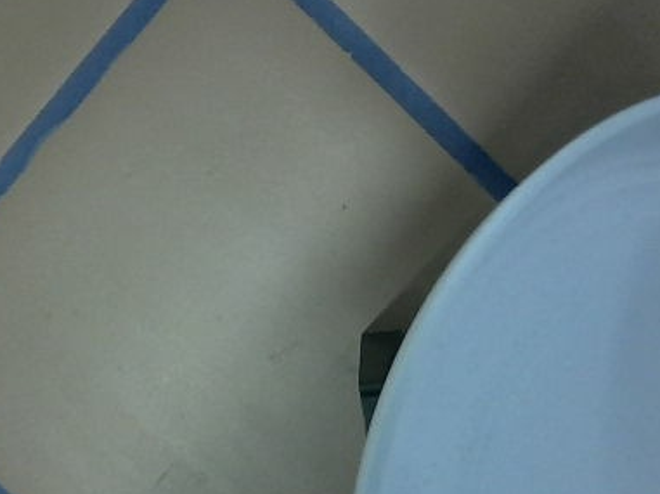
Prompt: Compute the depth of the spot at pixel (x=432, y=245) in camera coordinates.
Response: 12.2in.

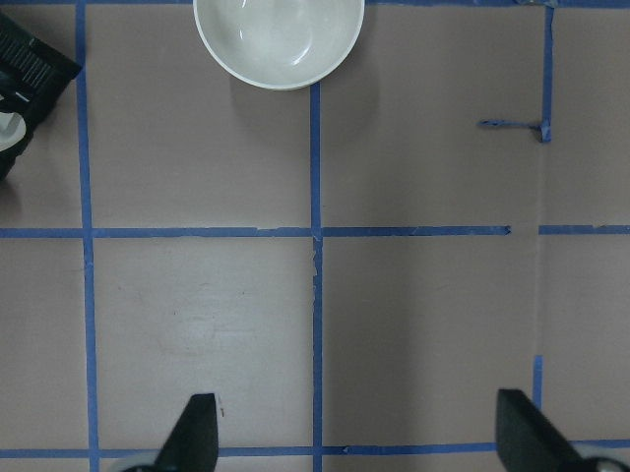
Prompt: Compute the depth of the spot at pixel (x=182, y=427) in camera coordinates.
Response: 4.8in.

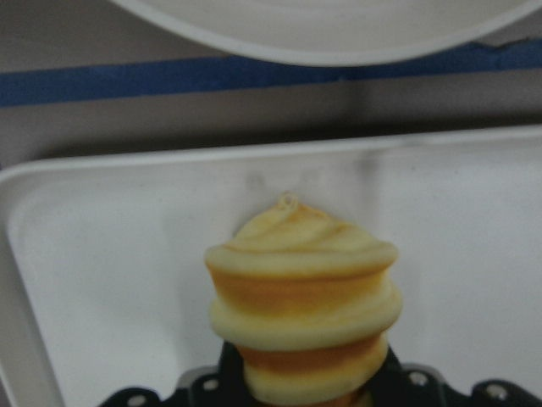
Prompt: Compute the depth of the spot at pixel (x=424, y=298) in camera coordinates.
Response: 6.0in.

